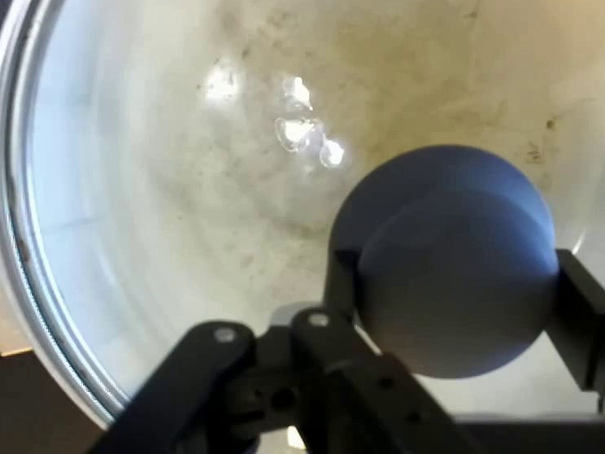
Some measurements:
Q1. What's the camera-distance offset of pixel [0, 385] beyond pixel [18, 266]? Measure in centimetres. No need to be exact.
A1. 10 cm

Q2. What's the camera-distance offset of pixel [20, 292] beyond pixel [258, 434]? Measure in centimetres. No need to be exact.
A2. 7 cm

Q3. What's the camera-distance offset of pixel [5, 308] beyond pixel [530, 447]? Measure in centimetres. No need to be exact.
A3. 14 cm

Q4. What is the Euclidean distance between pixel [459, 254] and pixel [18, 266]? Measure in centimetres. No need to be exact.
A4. 14 cm

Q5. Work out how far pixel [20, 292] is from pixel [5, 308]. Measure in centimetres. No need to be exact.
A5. 4 cm

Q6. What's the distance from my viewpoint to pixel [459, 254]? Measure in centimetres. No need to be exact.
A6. 15 cm

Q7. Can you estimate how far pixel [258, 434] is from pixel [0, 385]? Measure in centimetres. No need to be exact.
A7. 22 cm

